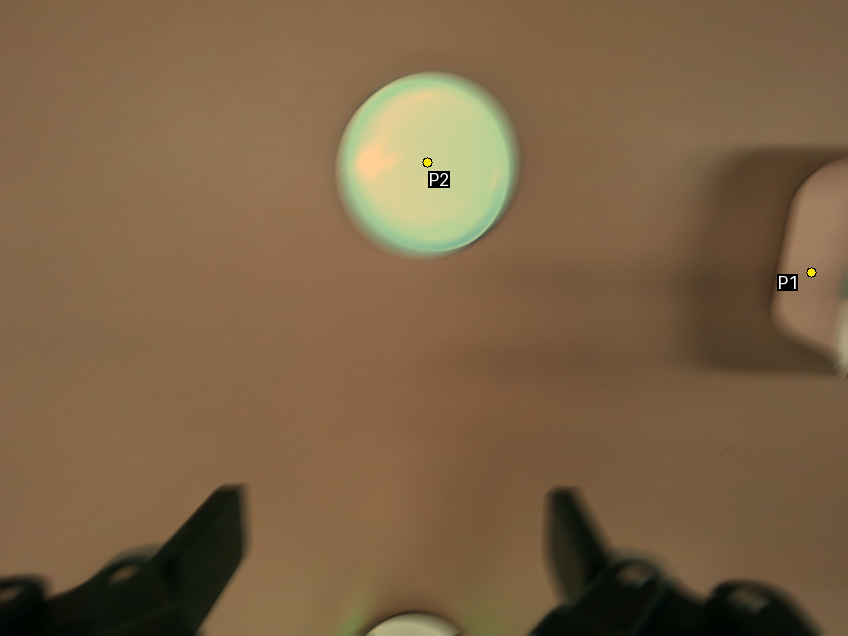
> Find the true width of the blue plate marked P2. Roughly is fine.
0.19 meters
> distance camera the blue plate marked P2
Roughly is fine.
0.56 meters
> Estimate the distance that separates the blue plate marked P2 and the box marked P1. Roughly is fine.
0.41 meters
